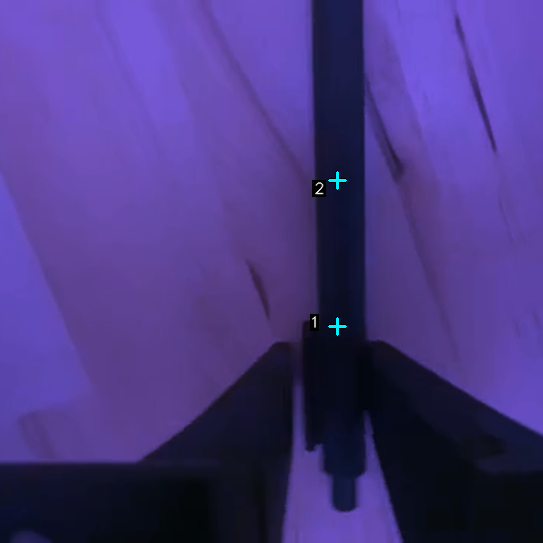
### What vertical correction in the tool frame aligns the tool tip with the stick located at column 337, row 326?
Up 1.5 cm

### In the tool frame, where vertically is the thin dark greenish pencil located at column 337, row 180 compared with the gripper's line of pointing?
Up 4.1 cm

